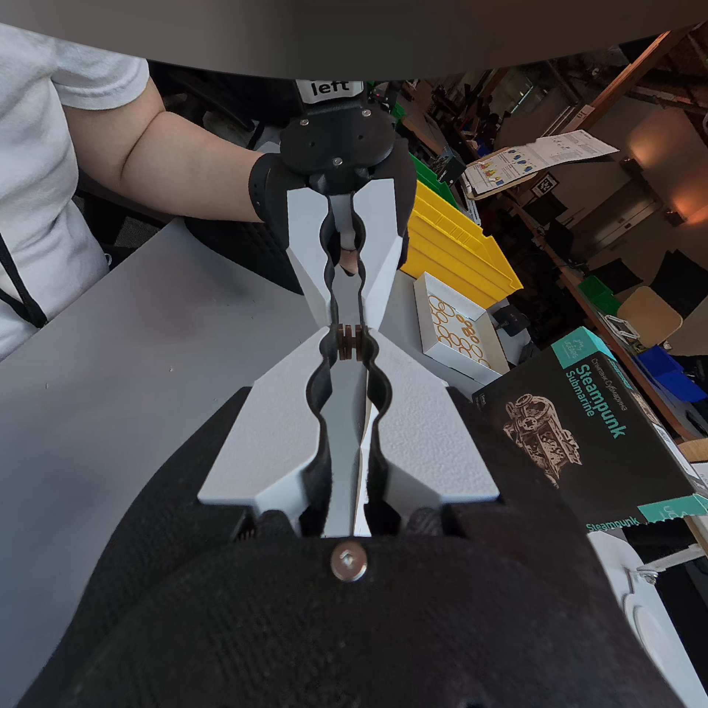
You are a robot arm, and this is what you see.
The picture puts the yellow bin @ (452,245) at a depth of 52.6 cm.
Of the point at (395,244) and the point at (530,292), the one in front from the camera's view is the point at (395,244).
Taking depth into account, the black kit box @ (574,421) and the yellow bin @ (452,245) are 34.4 cm apart.
The distance of the point at (218,531) from the point at (229,421) is about 3.0 cm.
The z-distance from the camera to the black kit box @ (574,421) is 31.4 cm.
